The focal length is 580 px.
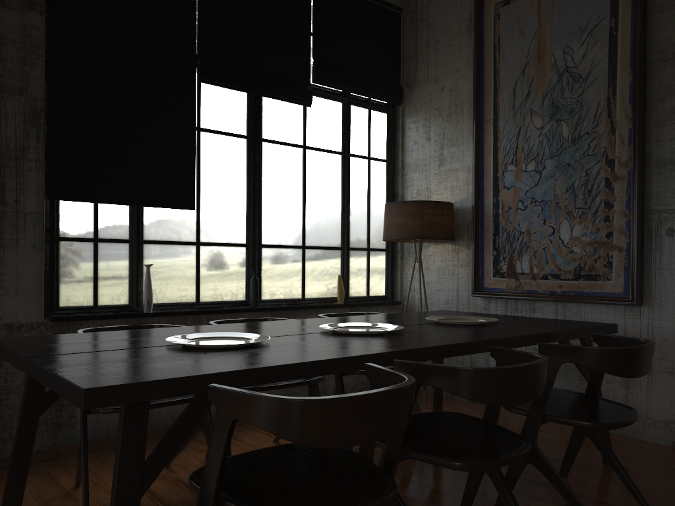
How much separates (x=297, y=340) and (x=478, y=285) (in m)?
3.32

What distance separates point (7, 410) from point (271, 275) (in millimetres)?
2526

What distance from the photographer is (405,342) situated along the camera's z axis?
10.1 feet

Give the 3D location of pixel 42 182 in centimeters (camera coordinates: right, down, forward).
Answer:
(-220, -67, 437)

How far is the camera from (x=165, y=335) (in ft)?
10.9

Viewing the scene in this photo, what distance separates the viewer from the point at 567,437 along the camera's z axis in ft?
15.8

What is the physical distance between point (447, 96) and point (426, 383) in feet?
15.1

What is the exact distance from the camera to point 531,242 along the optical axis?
548 cm

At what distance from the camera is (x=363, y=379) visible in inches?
255

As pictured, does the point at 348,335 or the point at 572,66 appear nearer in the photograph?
the point at 348,335

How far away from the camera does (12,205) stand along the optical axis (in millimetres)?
4239

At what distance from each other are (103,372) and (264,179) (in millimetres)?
3808

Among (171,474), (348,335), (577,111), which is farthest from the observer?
(577,111)

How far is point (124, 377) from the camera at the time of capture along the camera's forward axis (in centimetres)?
207

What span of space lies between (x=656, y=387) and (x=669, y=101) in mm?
2281

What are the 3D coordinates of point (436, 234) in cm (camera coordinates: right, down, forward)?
(97, -37, 575)

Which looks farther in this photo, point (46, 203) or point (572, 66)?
point (572, 66)

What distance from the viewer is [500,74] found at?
5743mm

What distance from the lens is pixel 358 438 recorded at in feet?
6.23

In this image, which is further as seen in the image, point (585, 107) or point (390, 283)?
point (390, 283)

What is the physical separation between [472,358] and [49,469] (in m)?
3.99

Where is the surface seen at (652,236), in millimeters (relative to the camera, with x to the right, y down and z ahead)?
(2542, -282, 4709)

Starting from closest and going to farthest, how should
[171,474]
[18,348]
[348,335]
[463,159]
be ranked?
[18,348] → [348,335] → [171,474] → [463,159]
